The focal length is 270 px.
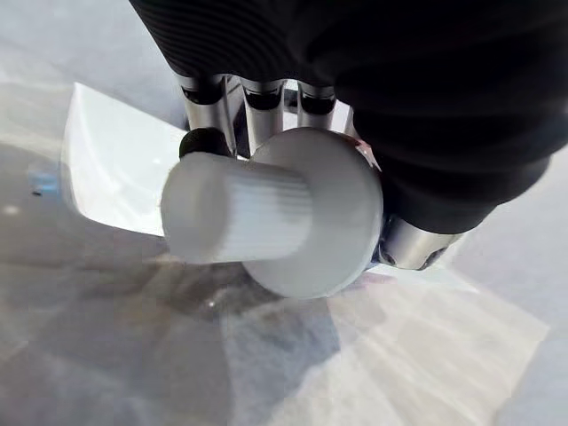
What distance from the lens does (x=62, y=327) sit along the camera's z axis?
8.8 centimetres

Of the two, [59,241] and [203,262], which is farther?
[59,241]

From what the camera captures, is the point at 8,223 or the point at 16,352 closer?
the point at 16,352

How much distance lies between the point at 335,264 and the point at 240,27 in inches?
2.53

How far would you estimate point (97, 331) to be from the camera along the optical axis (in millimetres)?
92

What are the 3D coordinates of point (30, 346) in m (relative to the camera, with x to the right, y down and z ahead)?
(-0.079, 0.038, 0.079)

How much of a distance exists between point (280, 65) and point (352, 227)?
0.049 meters

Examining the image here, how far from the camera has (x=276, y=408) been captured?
134 mm

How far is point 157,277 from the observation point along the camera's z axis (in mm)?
126

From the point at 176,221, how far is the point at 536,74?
0.080 meters

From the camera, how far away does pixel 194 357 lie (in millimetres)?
108

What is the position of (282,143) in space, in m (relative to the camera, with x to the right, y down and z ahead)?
(-0.004, -0.026, 0.089)

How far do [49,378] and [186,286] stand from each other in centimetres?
6.1

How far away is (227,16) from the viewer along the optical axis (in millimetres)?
61

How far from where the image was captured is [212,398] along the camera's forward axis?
0.359 ft

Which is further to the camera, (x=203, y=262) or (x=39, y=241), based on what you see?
(x=39, y=241)

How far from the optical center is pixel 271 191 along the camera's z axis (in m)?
0.068

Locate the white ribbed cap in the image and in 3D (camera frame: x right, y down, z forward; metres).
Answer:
[239, 223], at (-0.012, 0.001, 0.060)
